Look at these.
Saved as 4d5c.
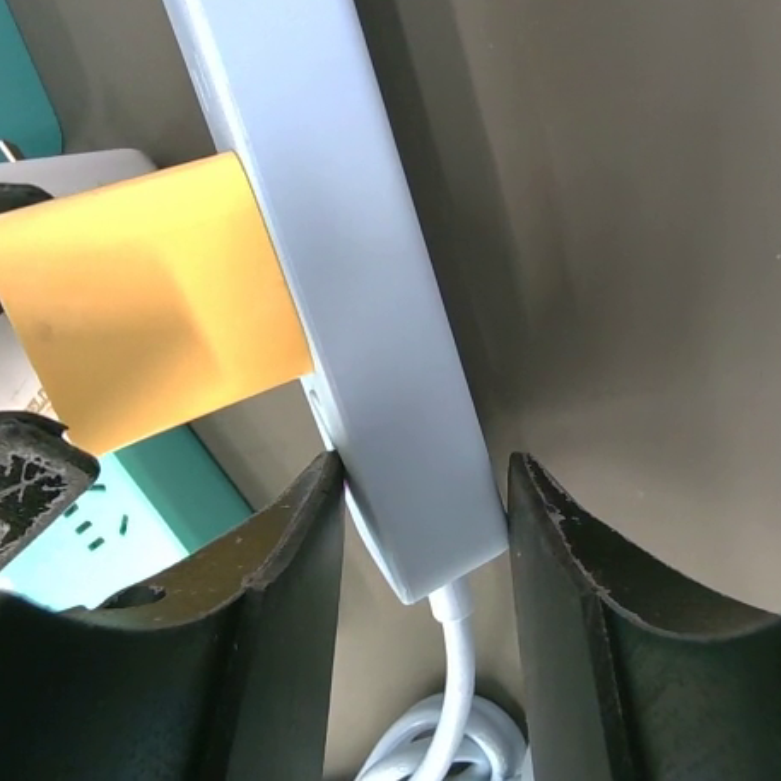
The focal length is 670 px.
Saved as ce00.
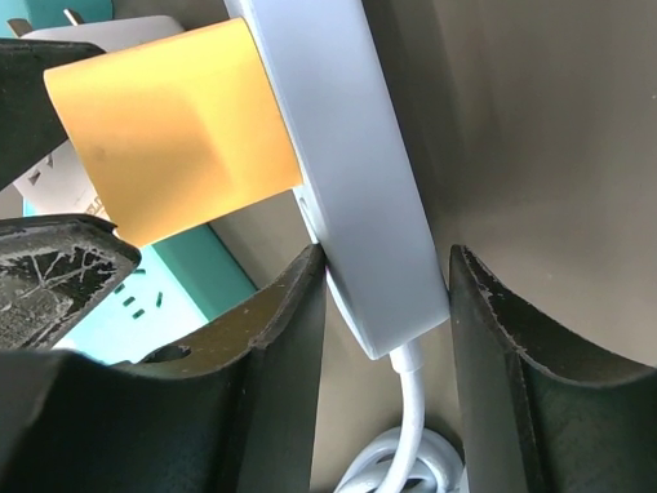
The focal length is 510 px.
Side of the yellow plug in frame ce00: left.
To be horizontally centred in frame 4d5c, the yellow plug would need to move right.
